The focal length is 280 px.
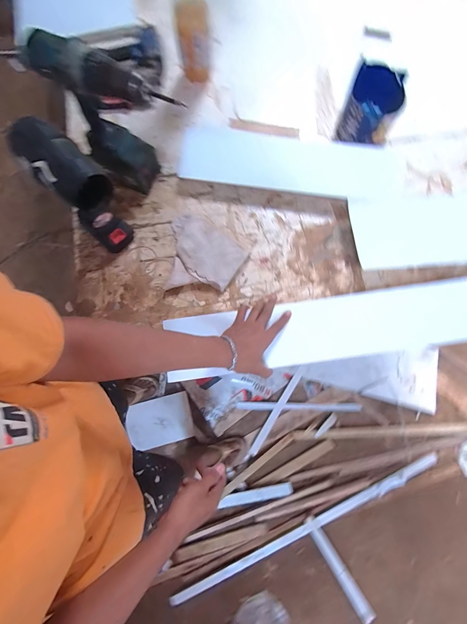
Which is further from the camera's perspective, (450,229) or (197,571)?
(197,571)

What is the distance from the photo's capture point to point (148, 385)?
1.30 m

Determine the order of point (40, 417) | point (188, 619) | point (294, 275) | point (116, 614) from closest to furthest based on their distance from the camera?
point (40, 417) → point (116, 614) → point (294, 275) → point (188, 619)

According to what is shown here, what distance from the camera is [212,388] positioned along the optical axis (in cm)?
129.1

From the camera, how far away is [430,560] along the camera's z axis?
1.15 m

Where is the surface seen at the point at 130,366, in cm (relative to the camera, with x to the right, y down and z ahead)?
(-14.4, 7.6, 38.8)

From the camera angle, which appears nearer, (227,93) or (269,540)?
(227,93)

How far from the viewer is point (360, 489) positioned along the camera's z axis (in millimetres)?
1185

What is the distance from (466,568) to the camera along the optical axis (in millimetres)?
1143

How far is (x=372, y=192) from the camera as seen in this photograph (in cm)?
68.6

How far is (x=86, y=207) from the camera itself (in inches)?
18.01

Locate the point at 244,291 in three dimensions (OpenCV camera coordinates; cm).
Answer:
(2.4, -4.6, 61.5)

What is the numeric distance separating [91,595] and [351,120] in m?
0.98

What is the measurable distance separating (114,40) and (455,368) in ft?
6.04

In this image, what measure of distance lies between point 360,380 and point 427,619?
3.060 feet

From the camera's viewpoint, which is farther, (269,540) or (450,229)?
(269,540)

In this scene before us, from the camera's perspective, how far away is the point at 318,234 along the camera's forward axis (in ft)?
2.13

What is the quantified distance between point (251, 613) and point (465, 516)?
963 mm

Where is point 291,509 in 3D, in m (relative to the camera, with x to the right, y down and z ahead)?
(0.246, 0.833, 1.171)

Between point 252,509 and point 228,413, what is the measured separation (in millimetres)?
395

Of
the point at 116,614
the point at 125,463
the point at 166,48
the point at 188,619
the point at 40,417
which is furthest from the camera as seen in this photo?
the point at 188,619

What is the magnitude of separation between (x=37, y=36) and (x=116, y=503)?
0.76 meters

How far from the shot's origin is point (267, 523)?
116.7cm
